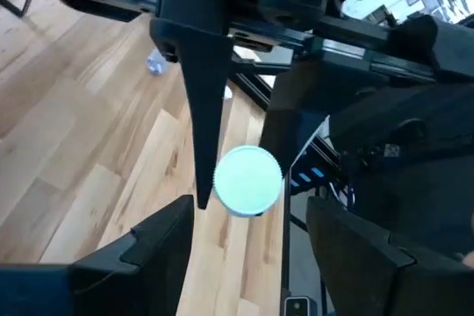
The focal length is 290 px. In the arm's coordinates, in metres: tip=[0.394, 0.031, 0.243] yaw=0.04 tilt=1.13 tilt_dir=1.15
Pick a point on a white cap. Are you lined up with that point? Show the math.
White cap: at (248, 175)
Where the gripper would land if lowered straight down: (55, 293)
Gap right in the picture ≈ -0.003 m
Gap up in the picture ≈ 0.014 m
Picture right, in the arm's axes = (cos(yaw), sin(yaw)) = (cos(0.04), sin(0.04)) = (0.999, 0.040)
Picture up, in the arm's axes = (-sin(yaw), cos(yaw)) = (-0.040, 0.999)
Move = gap right × picture right + gap up × picture up = -0.003 × (0.999, 0.040) + 0.014 × (-0.040, 0.999) = (-0.004, 0.014) m
Target = tip + move = (0.394, 0.031) + (-0.004, 0.014) = (0.390, 0.045) m
Distance to move = √((-0.004)² + 0.014²) = 0.015 m
Lined up (within 0.02 m)? 0.015 < 0.02, so yes
